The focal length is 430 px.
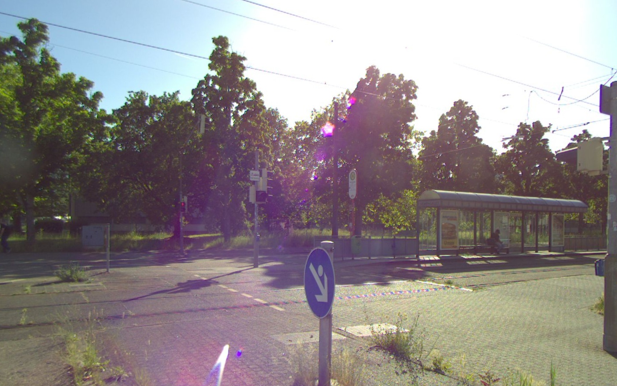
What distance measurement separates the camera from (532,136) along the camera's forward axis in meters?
49.0

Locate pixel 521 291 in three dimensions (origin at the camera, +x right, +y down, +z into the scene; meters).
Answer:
(4.63, 2.06, 9.39)

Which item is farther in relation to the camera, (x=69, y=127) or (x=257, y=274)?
(x=69, y=127)

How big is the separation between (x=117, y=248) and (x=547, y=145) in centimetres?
4759

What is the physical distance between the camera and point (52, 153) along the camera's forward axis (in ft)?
76.2

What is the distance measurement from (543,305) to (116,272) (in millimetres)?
10362

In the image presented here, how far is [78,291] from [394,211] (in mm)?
34887

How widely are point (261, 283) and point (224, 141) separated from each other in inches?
709

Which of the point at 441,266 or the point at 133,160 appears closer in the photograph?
the point at 441,266

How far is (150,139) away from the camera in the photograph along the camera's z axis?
31383 mm

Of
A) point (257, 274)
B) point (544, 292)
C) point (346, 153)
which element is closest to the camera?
point (544, 292)

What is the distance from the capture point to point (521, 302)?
8148 millimetres

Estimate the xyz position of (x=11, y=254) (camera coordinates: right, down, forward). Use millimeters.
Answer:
(-14122, 2784, 19668)

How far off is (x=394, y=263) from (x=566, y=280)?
610cm

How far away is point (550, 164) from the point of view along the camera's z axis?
45981 mm

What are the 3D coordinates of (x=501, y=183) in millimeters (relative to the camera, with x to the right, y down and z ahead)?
(20174, -883, 46001)

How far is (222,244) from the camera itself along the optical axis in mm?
27979

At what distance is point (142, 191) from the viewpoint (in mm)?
30911

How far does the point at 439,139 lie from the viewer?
4095cm

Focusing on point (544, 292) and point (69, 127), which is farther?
point (69, 127)

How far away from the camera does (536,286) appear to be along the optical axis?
988 cm

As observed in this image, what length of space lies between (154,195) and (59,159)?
9371mm

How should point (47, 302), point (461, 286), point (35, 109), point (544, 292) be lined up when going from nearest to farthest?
1. point (47, 302)
2. point (544, 292)
3. point (461, 286)
4. point (35, 109)
